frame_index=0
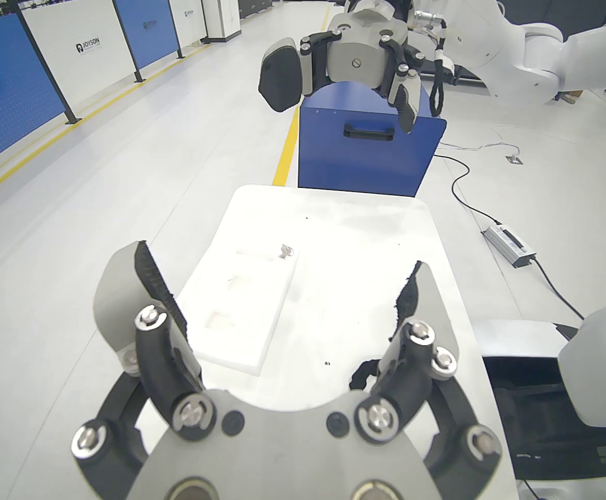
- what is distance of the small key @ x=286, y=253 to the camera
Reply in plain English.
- Somewhere near 0.6 m.
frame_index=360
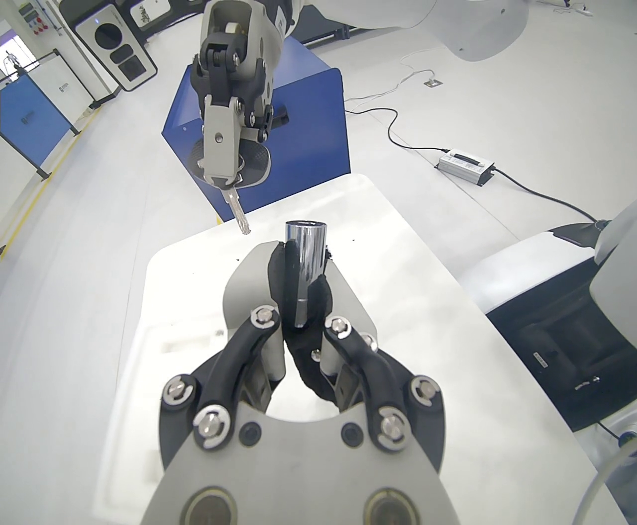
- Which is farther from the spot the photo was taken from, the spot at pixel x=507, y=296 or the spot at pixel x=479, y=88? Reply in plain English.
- The spot at pixel x=479, y=88, I'd say.
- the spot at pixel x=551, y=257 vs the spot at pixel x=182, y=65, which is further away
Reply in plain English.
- Probably the spot at pixel x=182, y=65.
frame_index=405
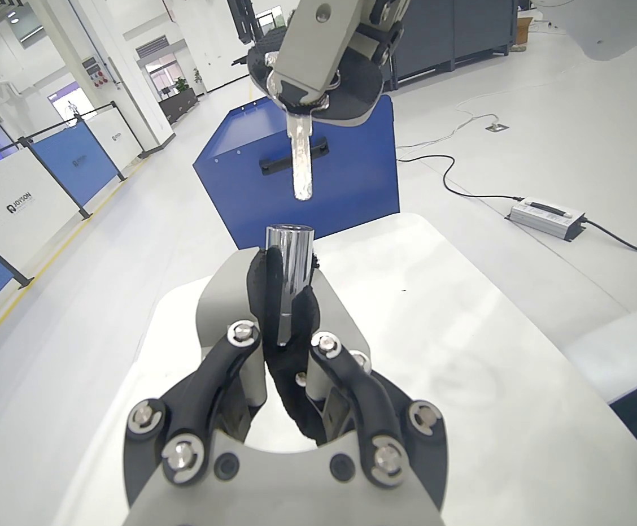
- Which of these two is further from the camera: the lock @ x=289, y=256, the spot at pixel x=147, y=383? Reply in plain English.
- The farther one is the spot at pixel x=147, y=383.
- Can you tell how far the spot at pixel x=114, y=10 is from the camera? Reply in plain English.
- The spot at pixel x=114, y=10 sits about 4.8 m away.
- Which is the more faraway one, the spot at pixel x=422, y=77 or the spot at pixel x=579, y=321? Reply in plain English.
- Looks like the spot at pixel x=422, y=77.
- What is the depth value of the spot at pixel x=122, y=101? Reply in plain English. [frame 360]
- It's roughly 4.4 m from the lens.
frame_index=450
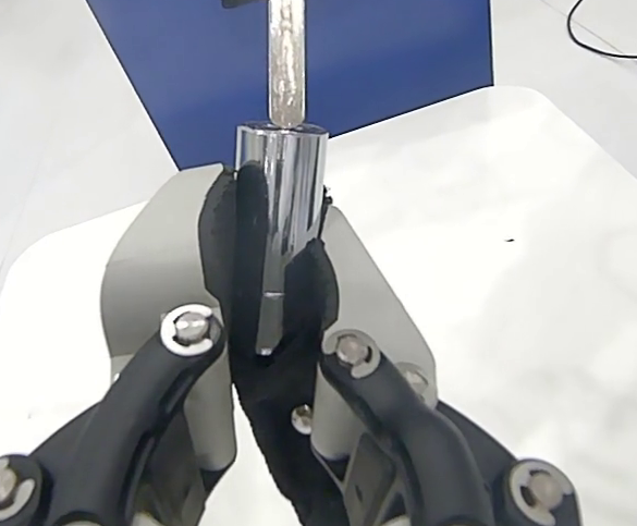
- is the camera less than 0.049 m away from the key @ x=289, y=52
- nope
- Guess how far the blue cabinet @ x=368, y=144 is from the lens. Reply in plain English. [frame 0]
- 0.7 m from the camera.
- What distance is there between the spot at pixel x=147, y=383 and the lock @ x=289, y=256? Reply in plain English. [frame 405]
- approx 0.4 m
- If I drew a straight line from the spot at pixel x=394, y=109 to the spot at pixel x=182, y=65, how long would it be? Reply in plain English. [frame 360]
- approx 4.7 m
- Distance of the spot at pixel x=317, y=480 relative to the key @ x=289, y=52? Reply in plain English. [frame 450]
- I'd say 0.1 m.
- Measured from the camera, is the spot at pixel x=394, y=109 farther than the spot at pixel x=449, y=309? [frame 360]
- yep
